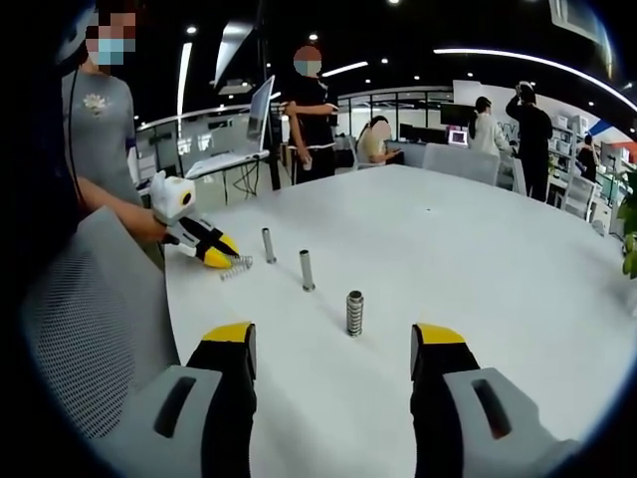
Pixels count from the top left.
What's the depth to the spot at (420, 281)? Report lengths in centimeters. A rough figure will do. Approx. 27 cm.
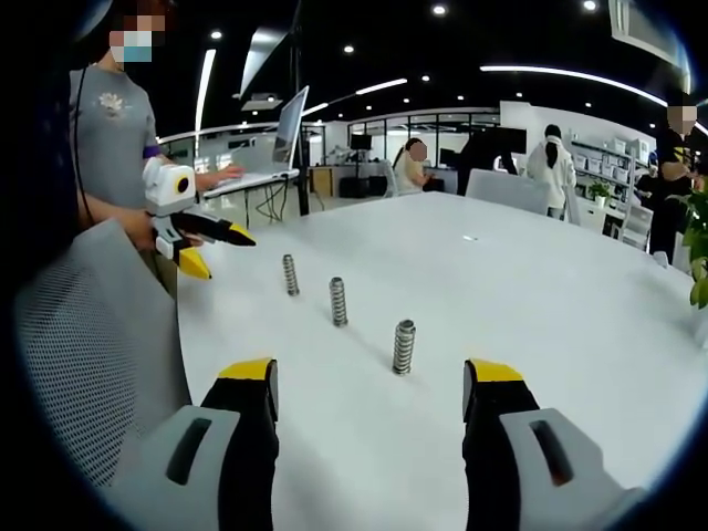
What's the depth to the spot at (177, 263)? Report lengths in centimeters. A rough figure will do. Approx. 21 cm.
